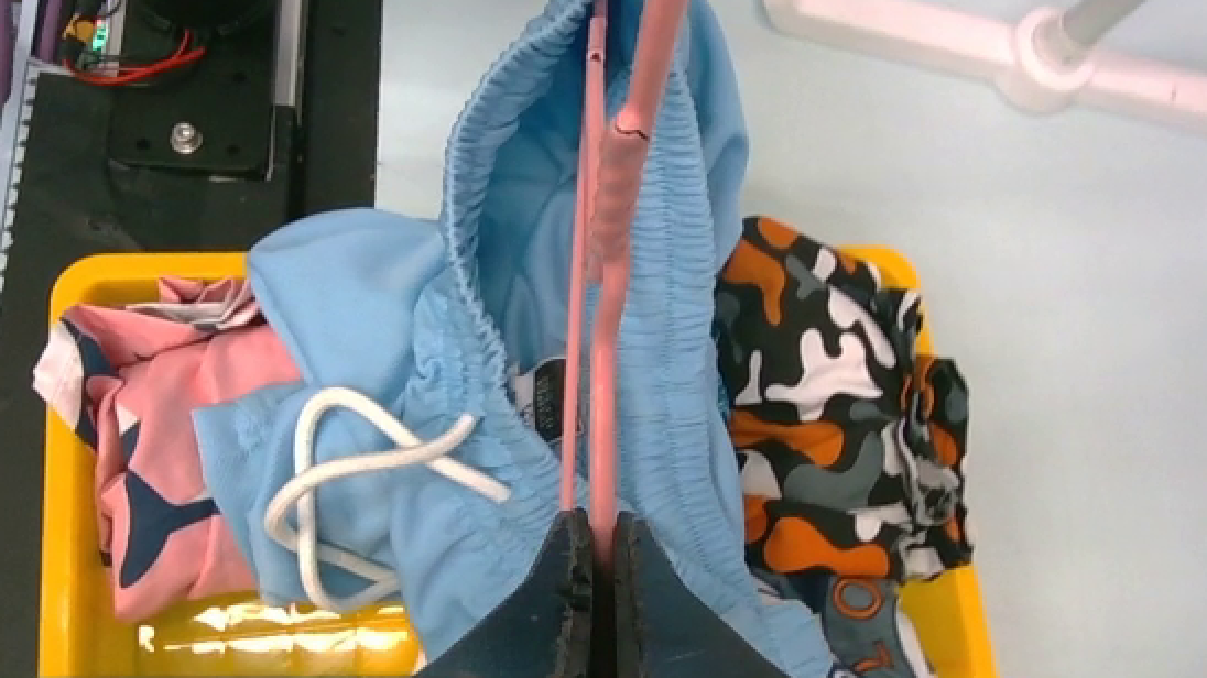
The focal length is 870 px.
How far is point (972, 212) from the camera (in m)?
0.506
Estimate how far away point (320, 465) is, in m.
0.281
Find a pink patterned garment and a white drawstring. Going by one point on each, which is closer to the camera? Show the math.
Pink patterned garment: pixel (122, 373), depth ≈ 32.7 cm
White drawstring: pixel (298, 494), depth ≈ 28.8 cm
Depths: 28.8 < 32.7
Closer to the camera: white drawstring
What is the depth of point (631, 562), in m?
0.118
